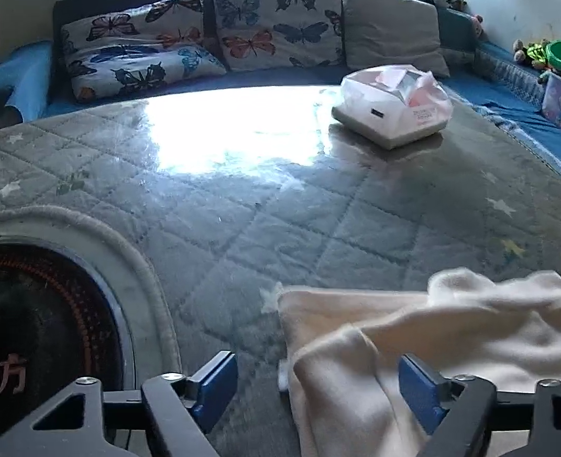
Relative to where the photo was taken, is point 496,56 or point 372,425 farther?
point 496,56

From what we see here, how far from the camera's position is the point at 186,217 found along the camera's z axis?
27.1 cm

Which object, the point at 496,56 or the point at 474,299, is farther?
the point at 496,56

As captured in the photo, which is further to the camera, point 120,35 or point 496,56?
point 496,56

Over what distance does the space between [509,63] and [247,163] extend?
216.6 cm

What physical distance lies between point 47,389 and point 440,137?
17.26 inches

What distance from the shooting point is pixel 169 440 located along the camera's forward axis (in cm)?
6.8

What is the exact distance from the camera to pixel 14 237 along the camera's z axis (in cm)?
24.4

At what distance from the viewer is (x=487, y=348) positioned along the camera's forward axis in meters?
0.175

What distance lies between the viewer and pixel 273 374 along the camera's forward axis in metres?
0.181

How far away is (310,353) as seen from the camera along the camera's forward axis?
0.158 metres

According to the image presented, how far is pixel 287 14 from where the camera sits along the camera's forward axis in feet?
5.138

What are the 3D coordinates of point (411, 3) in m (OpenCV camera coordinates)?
(0.657, -1.216, 1.742)

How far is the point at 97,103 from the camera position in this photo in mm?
1232

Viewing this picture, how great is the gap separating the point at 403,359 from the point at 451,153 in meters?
0.325

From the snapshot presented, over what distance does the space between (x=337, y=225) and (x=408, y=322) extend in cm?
11.2

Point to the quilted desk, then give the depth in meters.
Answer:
(263,210), 0.282 meters

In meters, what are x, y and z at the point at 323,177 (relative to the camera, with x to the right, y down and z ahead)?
(0.035, -0.043, 0.323)
